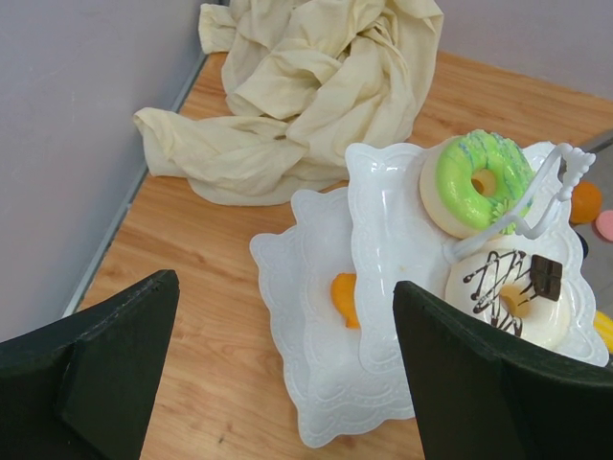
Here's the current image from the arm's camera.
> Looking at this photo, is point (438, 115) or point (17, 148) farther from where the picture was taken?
point (438, 115)
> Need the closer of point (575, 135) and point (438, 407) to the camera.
point (438, 407)
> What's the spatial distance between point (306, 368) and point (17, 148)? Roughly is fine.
approx. 13 inches
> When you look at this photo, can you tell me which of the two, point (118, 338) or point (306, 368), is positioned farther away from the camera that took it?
point (306, 368)
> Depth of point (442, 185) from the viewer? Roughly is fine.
approx. 10 inches
